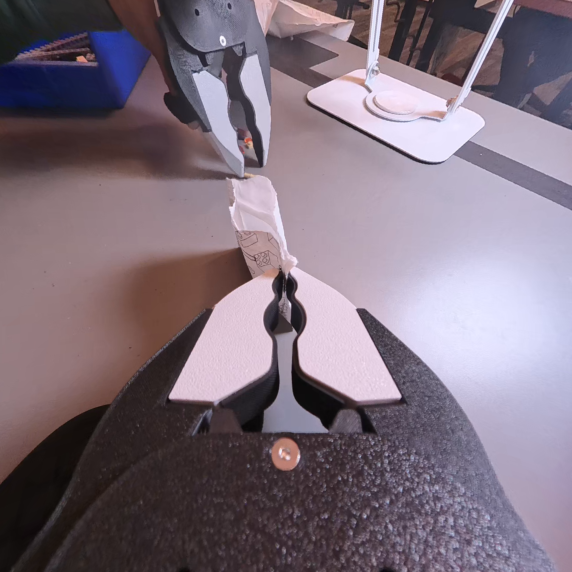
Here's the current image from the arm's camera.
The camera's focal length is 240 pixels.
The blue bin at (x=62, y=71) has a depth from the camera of 28 centimetres.
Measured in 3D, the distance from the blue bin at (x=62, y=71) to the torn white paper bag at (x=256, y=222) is 35 centimetres.
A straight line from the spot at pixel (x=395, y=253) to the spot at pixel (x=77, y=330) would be 27 centimetres long.
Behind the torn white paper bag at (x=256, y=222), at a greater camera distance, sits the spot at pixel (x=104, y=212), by 11 centimetres.
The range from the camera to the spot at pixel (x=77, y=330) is 18 centimetres.
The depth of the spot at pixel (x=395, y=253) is 23 centimetres.
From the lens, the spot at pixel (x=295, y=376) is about 7 centimetres away.
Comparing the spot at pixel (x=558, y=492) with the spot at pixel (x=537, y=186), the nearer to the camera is the spot at pixel (x=558, y=492).
